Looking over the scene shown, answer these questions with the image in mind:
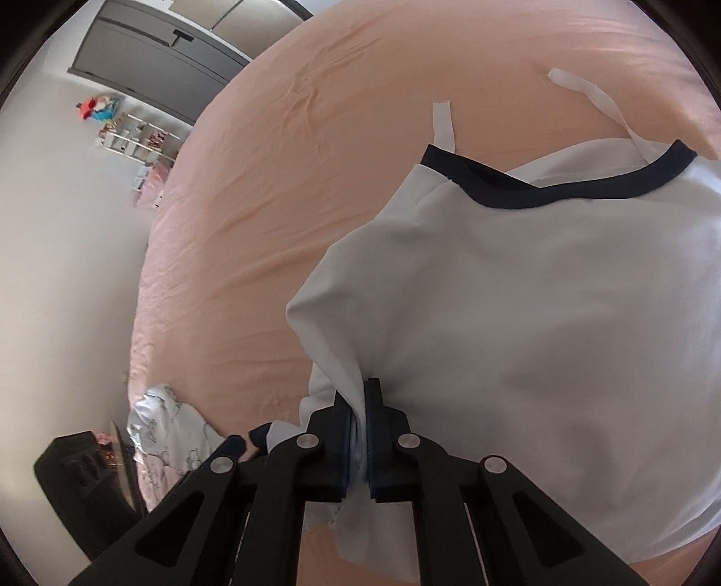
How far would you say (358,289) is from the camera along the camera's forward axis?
0.126m

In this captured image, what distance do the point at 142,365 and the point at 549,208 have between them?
74.6 cm

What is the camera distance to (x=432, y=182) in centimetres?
15.1

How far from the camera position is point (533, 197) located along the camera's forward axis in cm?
12.0

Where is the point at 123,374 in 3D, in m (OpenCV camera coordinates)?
(-1.627, 0.397, 1.389)

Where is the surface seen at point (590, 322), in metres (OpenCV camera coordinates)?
(0.102, 0.003, 0.094)

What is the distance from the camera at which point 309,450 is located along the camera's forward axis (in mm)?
76

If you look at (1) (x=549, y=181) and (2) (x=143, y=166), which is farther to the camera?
(2) (x=143, y=166)

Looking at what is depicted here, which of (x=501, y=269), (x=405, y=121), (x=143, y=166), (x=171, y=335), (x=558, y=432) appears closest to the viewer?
(x=558, y=432)

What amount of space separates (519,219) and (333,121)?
0.229m

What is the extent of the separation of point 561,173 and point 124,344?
217.9cm

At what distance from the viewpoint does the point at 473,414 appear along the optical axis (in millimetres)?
119

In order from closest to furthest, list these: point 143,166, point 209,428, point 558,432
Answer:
point 558,432 → point 209,428 → point 143,166

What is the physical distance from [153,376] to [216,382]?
29.9 cm

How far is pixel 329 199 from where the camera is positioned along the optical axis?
21.9 centimetres

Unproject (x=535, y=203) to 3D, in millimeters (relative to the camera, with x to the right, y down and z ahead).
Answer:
(92, -60, 119)

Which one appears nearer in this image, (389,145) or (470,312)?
(470,312)

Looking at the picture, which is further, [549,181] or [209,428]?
[209,428]

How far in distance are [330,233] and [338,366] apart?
0.415ft

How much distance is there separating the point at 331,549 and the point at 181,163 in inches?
41.35

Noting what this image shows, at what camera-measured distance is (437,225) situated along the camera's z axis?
0.140 meters

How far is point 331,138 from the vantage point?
0.786 feet

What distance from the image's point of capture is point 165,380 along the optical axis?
38.3 cm
